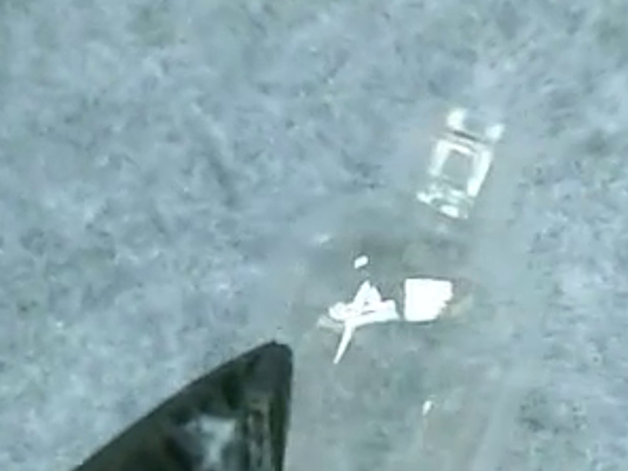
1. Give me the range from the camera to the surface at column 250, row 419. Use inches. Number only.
4.3
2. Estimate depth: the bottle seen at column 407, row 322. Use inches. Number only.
6.2
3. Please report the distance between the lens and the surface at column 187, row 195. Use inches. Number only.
6.1
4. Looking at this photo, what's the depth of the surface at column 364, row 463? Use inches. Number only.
6.4
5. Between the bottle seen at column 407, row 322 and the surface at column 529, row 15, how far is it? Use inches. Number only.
2.1
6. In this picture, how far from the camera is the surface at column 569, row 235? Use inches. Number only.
6.1
